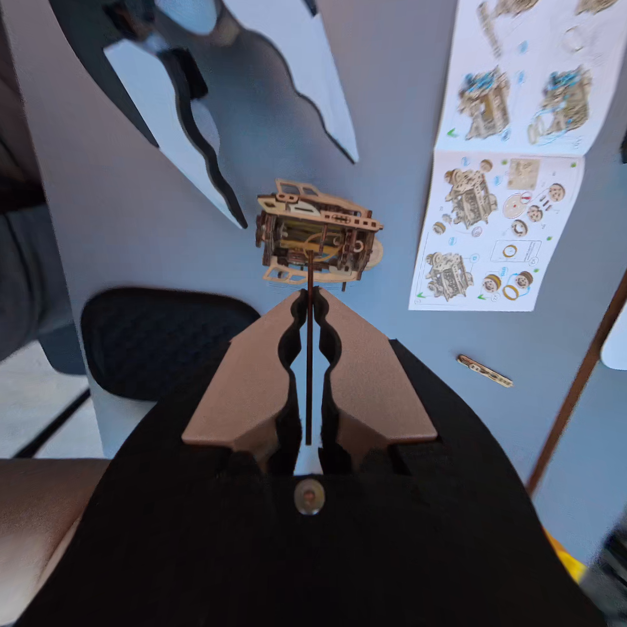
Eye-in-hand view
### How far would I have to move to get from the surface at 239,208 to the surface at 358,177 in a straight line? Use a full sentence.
In the real scene, the surface at 239,208 and the surface at 358,177 are separated by 12.0 centimetres, point to point.

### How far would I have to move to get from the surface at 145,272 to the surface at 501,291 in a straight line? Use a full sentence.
In the real scene, the surface at 145,272 and the surface at 501,291 are separated by 37.2 centimetres, point to point.

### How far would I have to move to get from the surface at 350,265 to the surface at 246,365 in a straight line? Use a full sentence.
In the real scene, the surface at 350,265 and the surface at 246,365 are separated by 14.6 centimetres, point to point.

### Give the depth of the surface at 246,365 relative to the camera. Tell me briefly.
The surface at 246,365 is at a depth of 8.5 centimetres.

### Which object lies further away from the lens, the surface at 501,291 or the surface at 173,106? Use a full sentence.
Comparing the surface at 501,291 with the surface at 173,106, the object at greater depth is the surface at 501,291.

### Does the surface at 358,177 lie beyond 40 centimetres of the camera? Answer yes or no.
No

